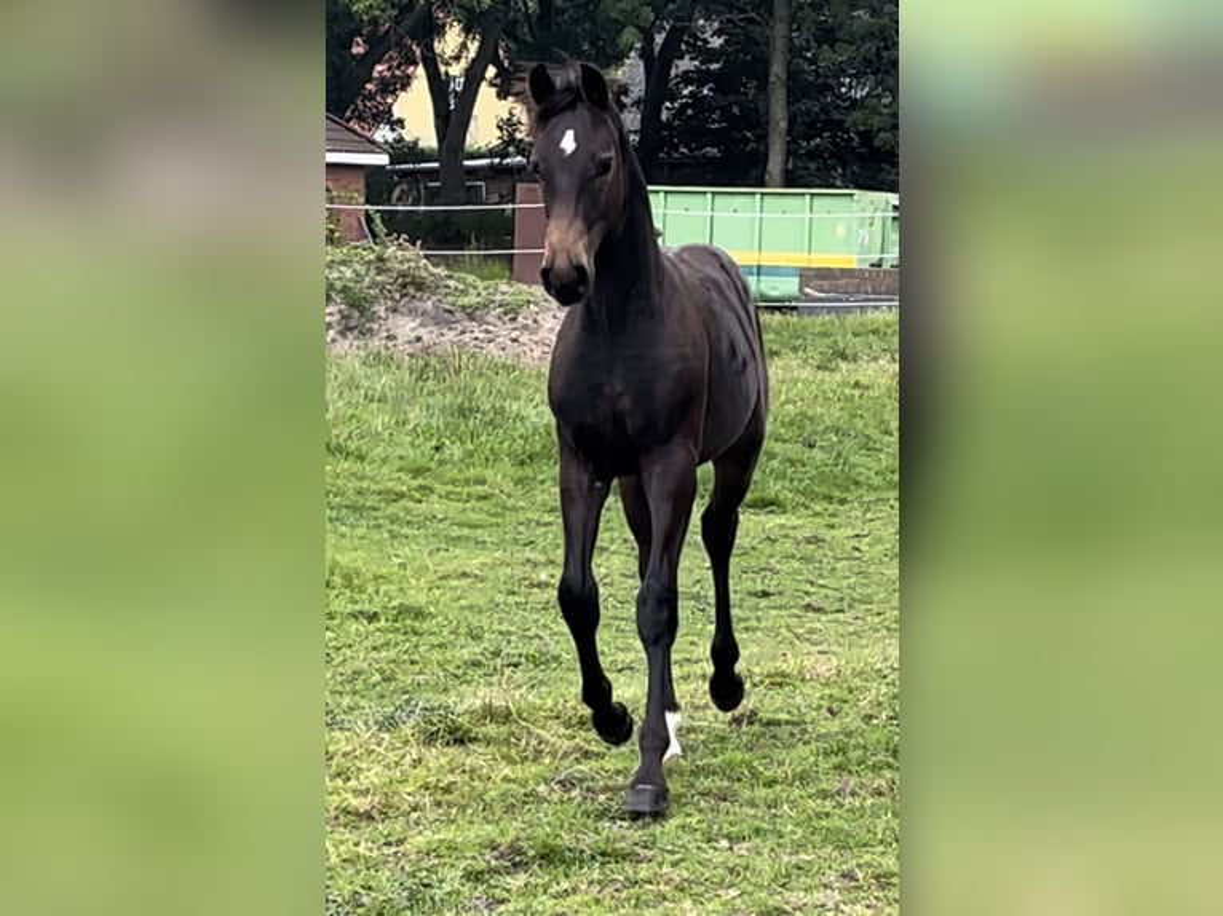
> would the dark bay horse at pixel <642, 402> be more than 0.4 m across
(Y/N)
Y
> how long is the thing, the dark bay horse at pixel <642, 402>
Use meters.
1.65 m
